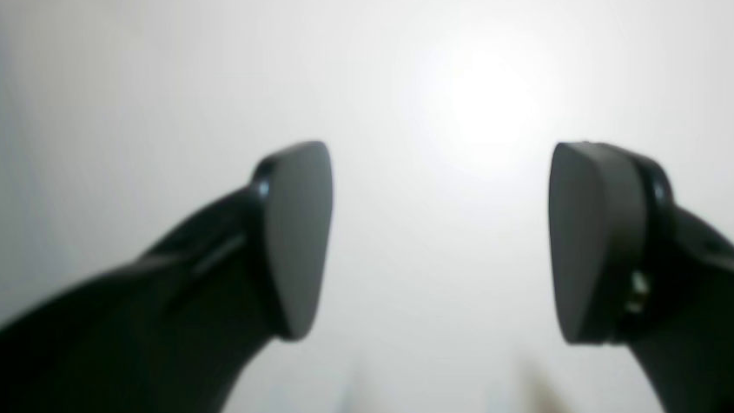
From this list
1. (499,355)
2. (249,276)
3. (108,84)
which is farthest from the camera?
(108,84)

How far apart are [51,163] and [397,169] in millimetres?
225

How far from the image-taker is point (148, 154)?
30.2 centimetres

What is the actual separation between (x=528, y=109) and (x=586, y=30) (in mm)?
52

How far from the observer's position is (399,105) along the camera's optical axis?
0.250 metres

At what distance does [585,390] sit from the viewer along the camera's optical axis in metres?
0.184

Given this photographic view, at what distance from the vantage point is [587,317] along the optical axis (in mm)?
80

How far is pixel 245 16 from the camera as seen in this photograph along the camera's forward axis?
12.02 inches

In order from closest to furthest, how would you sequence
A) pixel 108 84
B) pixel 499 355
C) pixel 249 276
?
pixel 249 276, pixel 499 355, pixel 108 84

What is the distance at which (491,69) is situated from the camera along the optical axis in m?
0.237

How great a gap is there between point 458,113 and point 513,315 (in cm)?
10.4

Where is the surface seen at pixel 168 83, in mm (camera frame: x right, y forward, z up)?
(-119, 312, 76)

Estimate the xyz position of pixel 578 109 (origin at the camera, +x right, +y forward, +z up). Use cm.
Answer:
(10.3, 21.6, 4.8)

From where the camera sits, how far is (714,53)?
19.9cm

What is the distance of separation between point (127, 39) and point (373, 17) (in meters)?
0.168

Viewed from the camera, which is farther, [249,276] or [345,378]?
[345,378]

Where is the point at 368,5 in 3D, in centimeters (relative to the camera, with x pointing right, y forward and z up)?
(0.2, 27.5, 11.6)

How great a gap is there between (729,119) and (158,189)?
0.983 feet

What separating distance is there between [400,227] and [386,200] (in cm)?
1.6

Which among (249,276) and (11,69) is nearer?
(249,276)

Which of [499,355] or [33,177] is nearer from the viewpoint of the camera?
[499,355]

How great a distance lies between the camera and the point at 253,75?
0.952 feet

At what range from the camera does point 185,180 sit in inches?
11.28
